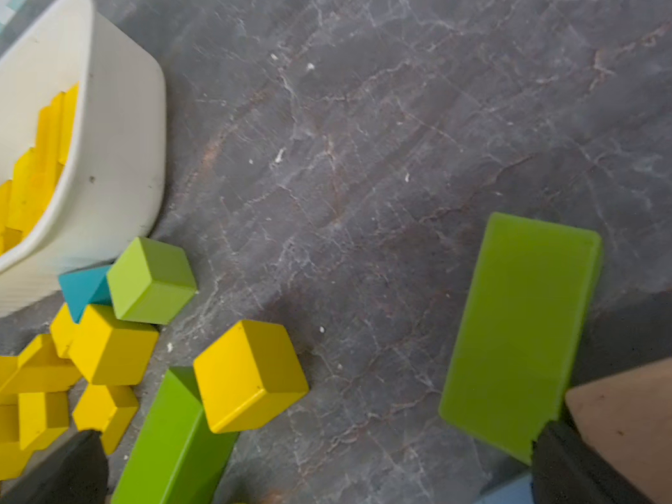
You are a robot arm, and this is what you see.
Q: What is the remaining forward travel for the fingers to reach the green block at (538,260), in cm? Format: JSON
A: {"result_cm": 4}
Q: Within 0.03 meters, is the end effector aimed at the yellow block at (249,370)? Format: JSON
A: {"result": false}
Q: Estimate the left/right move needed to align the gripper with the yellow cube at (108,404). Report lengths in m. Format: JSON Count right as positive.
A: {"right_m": -0.11}
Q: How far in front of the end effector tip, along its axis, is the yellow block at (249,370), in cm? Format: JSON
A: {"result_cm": 6}
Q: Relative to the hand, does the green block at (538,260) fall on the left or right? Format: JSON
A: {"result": "right"}
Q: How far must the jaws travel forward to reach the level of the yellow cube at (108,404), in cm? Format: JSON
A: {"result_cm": 10}
